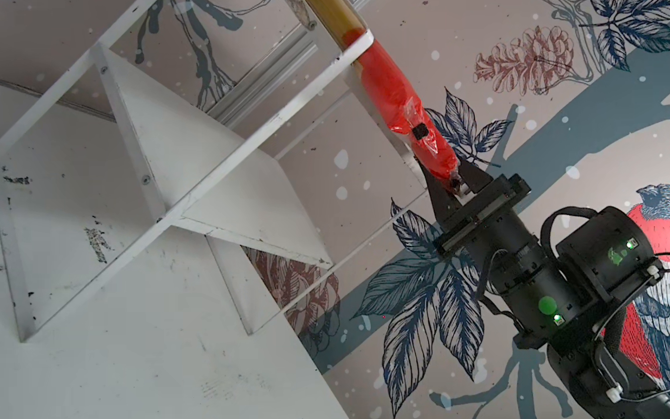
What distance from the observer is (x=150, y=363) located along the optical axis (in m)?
0.436

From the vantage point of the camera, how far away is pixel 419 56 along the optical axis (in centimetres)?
73.5

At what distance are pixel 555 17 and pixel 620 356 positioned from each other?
0.567 m

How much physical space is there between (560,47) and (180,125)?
611 millimetres

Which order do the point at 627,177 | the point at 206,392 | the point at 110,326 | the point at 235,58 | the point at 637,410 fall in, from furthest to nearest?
the point at 235,58, the point at 627,177, the point at 206,392, the point at 110,326, the point at 637,410

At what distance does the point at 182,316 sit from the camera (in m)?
0.518

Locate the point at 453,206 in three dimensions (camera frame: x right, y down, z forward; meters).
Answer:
(0.110, -0.003, 0.355)

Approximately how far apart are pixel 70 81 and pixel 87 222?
0.497ft

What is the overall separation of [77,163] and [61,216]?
0.336 ft

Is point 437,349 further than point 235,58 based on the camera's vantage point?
No

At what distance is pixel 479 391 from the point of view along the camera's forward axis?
2.195 ft

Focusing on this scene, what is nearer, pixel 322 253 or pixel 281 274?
pixel 322 253

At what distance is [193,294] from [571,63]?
68.8 centimetres

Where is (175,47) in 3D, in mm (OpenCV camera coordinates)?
(-251, -243, 693)

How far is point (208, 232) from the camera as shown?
363mm

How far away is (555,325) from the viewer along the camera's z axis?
0.320 m

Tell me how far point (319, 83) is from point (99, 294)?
325 millimetres

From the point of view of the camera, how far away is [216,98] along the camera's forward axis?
832mm

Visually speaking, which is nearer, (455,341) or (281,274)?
(455,341)

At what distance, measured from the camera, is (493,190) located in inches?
13.17

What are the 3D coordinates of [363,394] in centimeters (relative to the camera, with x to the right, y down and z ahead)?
(5.7, 32.8, 74.1)

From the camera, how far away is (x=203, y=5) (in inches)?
25.89

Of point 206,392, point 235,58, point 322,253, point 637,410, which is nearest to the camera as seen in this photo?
point 637,410
